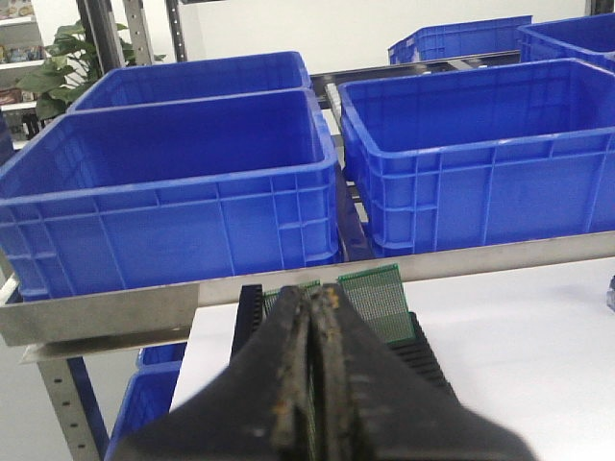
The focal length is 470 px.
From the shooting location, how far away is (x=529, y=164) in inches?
22.25

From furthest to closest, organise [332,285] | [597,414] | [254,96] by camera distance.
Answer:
[254,96]
[597,414]
[332,285]

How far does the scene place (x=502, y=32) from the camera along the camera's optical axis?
1691mm

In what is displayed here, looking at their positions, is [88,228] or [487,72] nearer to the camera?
[88,228]

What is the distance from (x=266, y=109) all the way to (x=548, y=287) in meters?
0.503

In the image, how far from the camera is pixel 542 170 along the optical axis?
572 millimetres

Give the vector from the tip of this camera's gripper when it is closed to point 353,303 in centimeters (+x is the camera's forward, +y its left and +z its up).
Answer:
(34.2, -4.4, -5.6)

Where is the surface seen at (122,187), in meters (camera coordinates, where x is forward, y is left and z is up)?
(0.533, 0.208, 0.026)

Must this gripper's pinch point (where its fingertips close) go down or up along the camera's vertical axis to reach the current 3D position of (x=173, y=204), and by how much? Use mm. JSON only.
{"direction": "up", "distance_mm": 41}

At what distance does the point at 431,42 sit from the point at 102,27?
3.973 feet

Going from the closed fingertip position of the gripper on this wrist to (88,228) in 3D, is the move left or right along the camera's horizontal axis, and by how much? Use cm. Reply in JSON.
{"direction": "left", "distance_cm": 25.1}

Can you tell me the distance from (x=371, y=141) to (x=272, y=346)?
51.8 centimetres

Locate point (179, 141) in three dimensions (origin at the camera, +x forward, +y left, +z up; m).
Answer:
(0.818, 0.222, 0.119)

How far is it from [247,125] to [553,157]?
47.6 cm

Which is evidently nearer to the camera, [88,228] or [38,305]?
[88,228]

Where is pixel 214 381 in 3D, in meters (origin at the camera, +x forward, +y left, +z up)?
(0.071, 0.014, -0.025)

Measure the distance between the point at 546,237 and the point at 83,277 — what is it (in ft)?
1.934

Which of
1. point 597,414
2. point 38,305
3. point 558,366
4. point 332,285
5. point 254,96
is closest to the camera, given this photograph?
point 332,285

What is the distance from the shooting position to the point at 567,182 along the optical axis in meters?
0.585

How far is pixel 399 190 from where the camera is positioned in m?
0.569

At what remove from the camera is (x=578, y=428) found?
39.6cm

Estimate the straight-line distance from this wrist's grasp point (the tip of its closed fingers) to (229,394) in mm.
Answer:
51

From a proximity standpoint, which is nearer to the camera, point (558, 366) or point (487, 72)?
point (558, 366)

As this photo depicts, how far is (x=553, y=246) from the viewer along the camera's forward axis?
61.8cm

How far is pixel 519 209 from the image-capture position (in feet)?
1.960

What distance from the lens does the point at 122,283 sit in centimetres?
59.2

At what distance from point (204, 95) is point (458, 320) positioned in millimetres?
775
